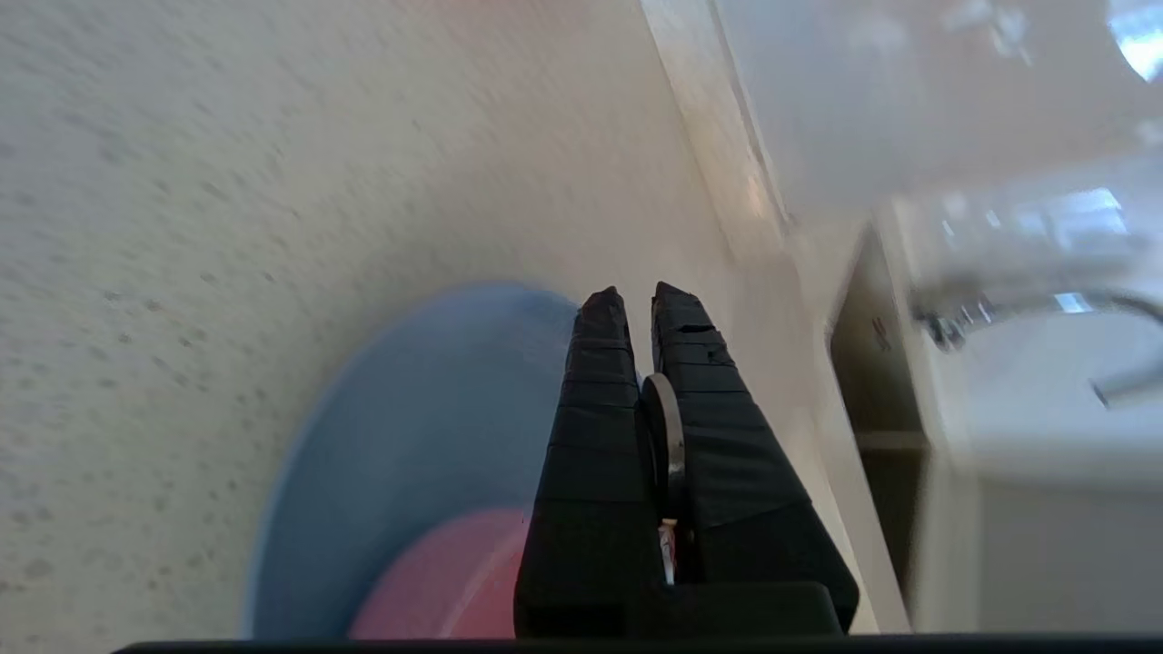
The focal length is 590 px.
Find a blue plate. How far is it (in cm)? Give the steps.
Pixel: (418, 450)
Edges: (341, 373), (445, 519)
Span in the image = √((445 - 341)² + (519 - 373)²) = 179 px
Real span ≈ 6.8 cm
Distance = focal length × real span / span in the image = 590 × 6.8 / 179 = 22.4 cm
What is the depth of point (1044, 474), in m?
1.06
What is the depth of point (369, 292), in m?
0.21
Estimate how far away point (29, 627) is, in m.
0.14
